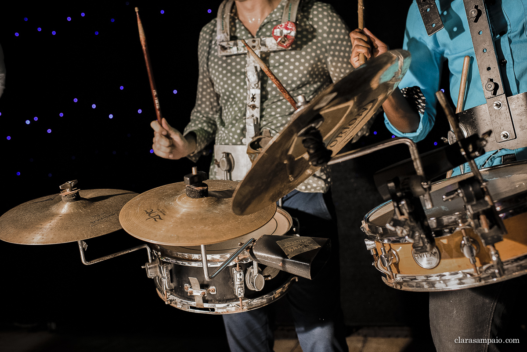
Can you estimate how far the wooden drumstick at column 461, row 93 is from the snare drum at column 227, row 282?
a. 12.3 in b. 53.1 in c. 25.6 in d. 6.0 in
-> c
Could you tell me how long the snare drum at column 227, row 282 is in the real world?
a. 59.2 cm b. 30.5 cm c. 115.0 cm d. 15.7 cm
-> b
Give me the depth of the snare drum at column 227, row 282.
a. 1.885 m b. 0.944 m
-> b
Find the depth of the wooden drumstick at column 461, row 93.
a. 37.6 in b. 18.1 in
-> a
